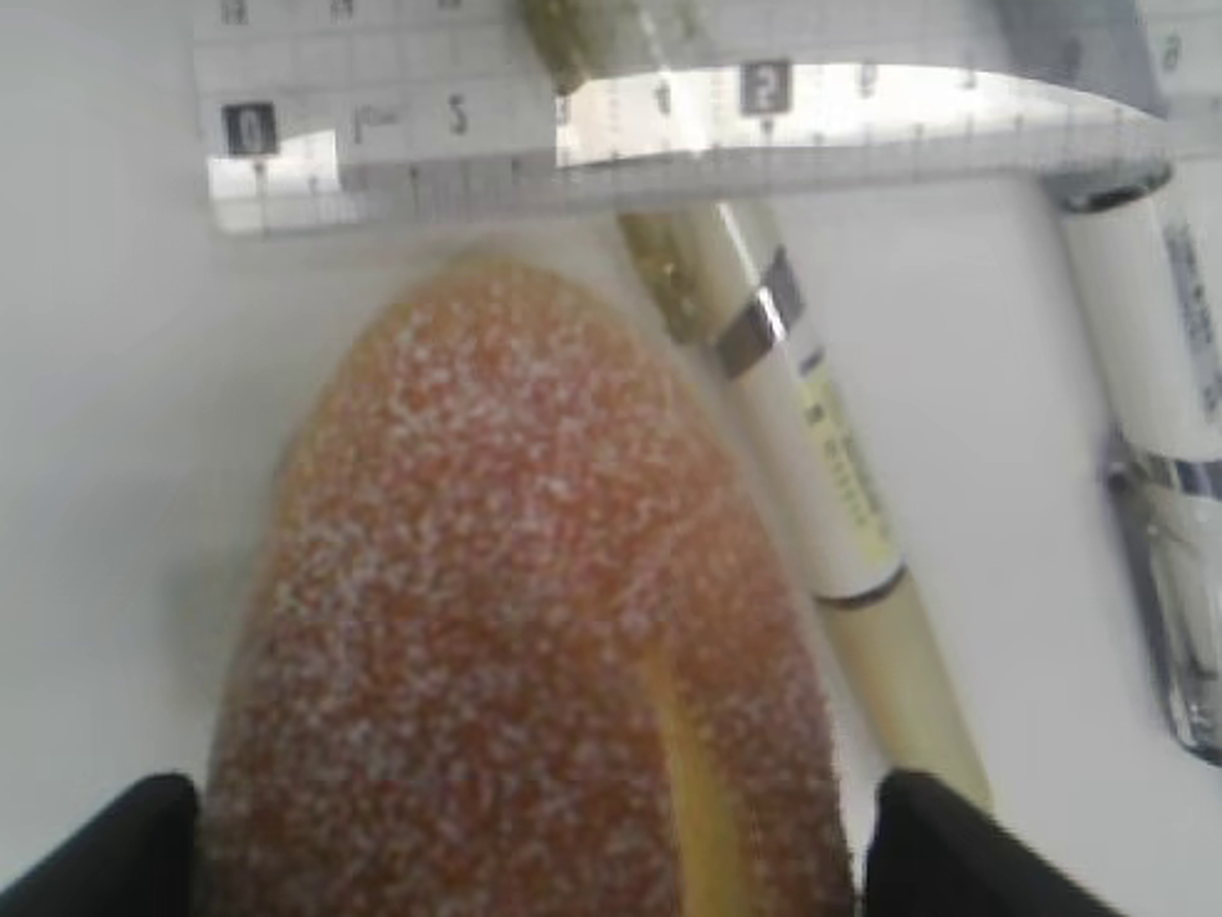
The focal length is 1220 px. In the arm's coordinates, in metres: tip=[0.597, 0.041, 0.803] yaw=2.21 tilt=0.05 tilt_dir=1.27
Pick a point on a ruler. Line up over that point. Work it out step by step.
Ruler: pixel (711, 123)
Where the gripper would land: (537, 863)
Error right in the image: about 0.017 m
Error up in the image: about 0.067 m
Image right, in the arm's axes = (cos(yaw), sin(yaw)) = (cos(2.21), sin(2.21)) = (-0.597, 0.803)
Image up, in the arm's axes = (-sin(yaw), cos(yaw)) = (-0.803, -0.597)
Move = error right * image right + error up * image up = 0.017 * (-0.597, 0.803) + 0.067 * (-0.803, -0.597) = (-0.064, -0.026) m
New position = tip + move = (0.597, 0.041) + (-0.064, -0.026) = (0.533, 0.015) m
Distance to move = sqrt((-0.064)^2 + (-0.026)^2) = 0.069 m
Lined up already (within 0.02 m)? 0.069 >= 0.02, so no
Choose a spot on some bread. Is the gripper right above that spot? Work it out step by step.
Bread: pixel (525, 734)
Where the gripper would land: (537, 863)
Error right in the image: about -0.003 m
Error up in the image: about 0.027 m
Image right, in the arm's axes = (cos(yaw), sin(yaw)) = (cos(2.21), sin(2.21)) = (-0.597, 0.803)
Image up, in the arm's axes = (-sin(yaw), cos(yaw)) = (-0.803, -0.597)
Move = error right * image right + error up * image up = -0.003 * (-0.597, 0.803) + 0.027 * (-0.803, -0.597) = (-0.020, -0.019) m
New position = tip + move = (0.597, 0.041) + (-0.020, -0.019) = (0.577, 0.022) m
Distance to move = sqrt((-0.020)^2 + (-0.019)^2) = 0.028 m
Lined up (within 0.02 m)? 0.028 >= 0.02, so no
